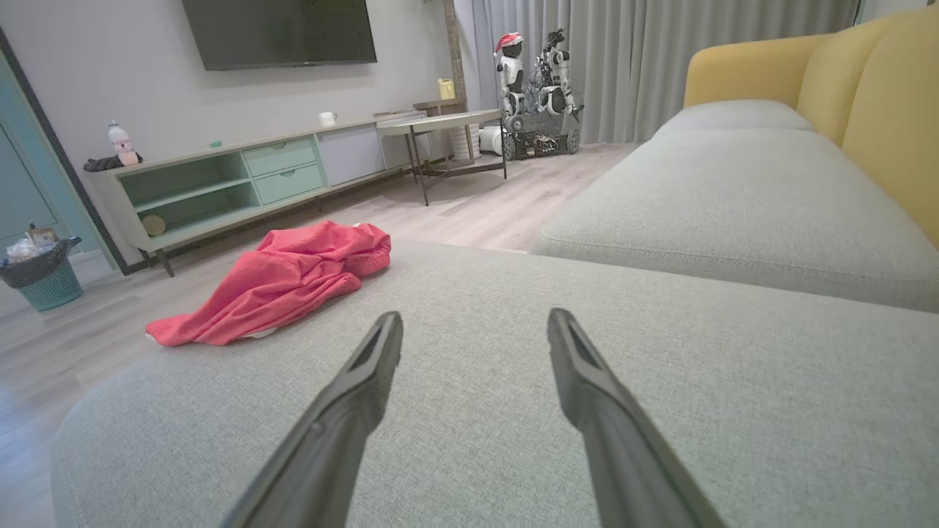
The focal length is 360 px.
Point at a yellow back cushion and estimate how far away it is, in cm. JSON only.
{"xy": [839, 57], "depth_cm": 117.2}
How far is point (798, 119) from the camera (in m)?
1.370
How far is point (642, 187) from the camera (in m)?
0.693
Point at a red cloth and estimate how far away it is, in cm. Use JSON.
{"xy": [308, 265], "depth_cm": 39.5}
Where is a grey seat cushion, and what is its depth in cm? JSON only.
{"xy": [742, 206], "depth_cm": 54.4}
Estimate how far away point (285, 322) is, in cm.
37.2
